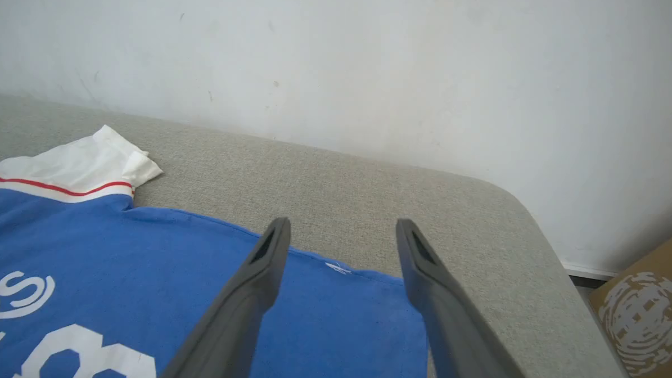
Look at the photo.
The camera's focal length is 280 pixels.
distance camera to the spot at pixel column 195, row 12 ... 17.0 inches
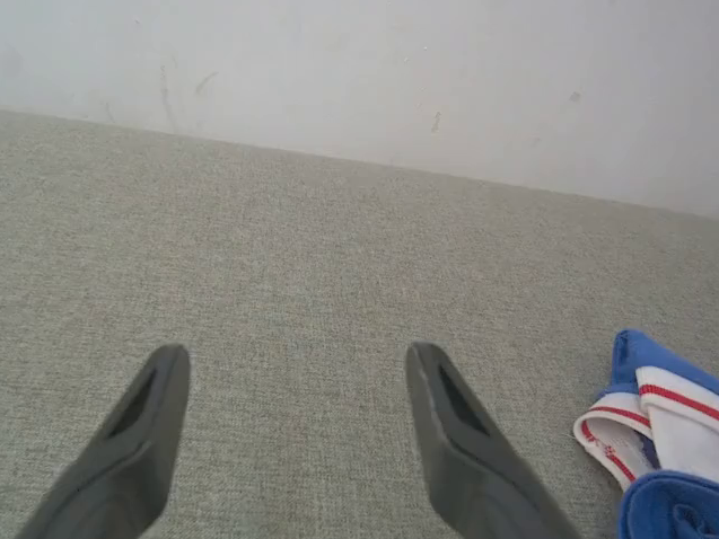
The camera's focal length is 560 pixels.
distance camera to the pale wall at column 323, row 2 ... 19.5 inches
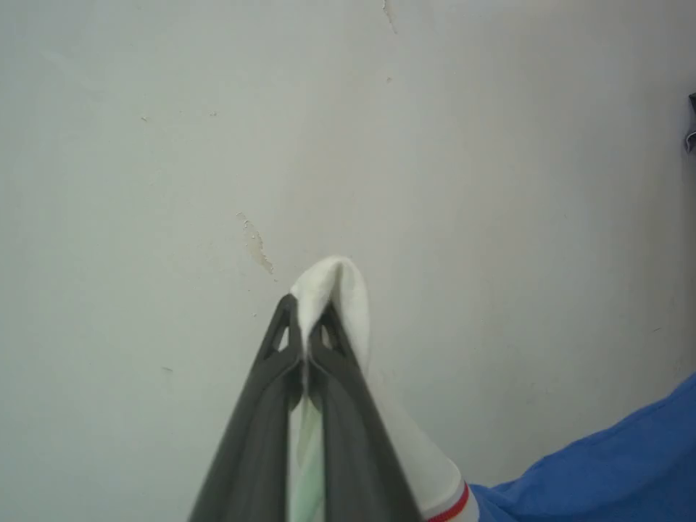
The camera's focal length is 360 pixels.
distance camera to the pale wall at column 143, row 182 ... 16.6 inches
